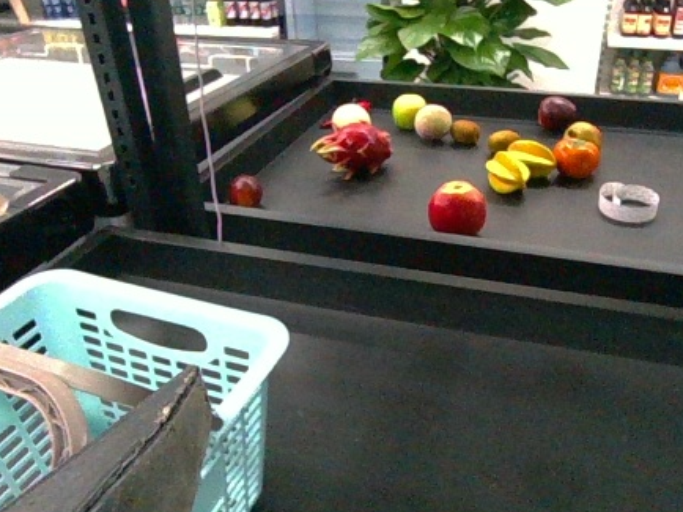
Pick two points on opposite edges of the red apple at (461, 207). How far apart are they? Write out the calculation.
True span: about 8.9 cm
Edge pixels: (428, 207), (485, 207)
Span in the image = 485 - 428 = 57 px
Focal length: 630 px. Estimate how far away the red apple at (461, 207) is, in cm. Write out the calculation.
Distance = focal length * true span / span in the image = 630 * 8.9 / 57 = 98.4 cm
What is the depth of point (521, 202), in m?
1.096
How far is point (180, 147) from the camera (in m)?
0.883
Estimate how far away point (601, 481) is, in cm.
59.8
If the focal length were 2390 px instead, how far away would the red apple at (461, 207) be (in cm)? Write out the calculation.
Distance = focal length * true span / span in the image = 2390 * 8.9 / 57 = 373.2 cm
